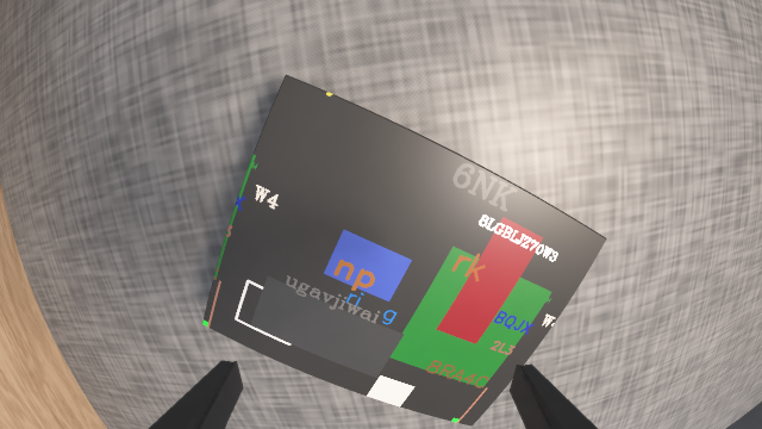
Find: distance between gripper tips and the point at (497, 223). Roughly is fine.
Answer: 0.12 meters
Lateral shift needed to align the end effector with the point at (750, 215)? Roughly is fine.
Answer: Right by 0.38 meters
pointing at the point at (39, 60): required horizontal and vertical move
Roughly is fine.
Answer: Left by 0.31 meters and up by 0.16 meters
How far are the tips of the gripper jaws from the box at (389, 260)? Roughly is fine.
Answer: 0.10 meters
How far does the TCP still need to travel forward to reach the level of the point at (39, 60)? Roughly is fine.
Answer: 0.14 meters
For pointing straight at the point at (750, 215), is the needed shift up or down in the camera frame?
Answer: Up
Along the gripper's pointing direction, how far is the fingertip plane from the point at (750, 215)? Roughly is fine.
Answer: 0.13 meters
